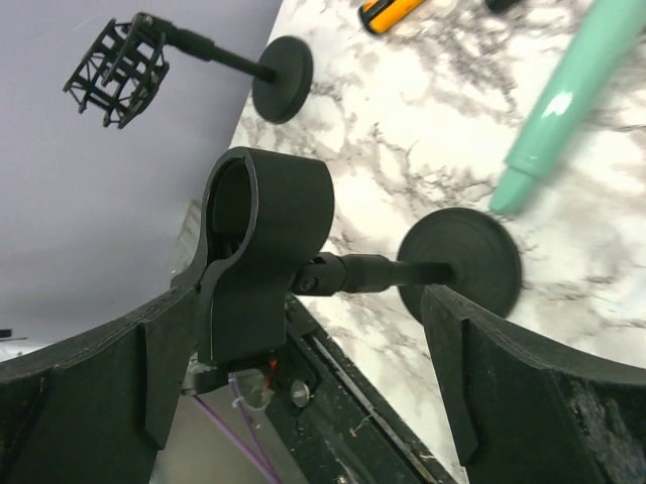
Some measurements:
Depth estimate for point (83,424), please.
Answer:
Estimated at 7.9cm.
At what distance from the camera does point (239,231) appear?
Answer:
The depth is 18.1cm.
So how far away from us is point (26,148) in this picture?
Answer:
It's about 49.0cm away.
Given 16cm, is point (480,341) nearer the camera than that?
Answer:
yes
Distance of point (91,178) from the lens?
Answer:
It's roughly 55.7cm from the lens.
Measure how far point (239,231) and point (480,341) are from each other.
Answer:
Around 11.9cm.
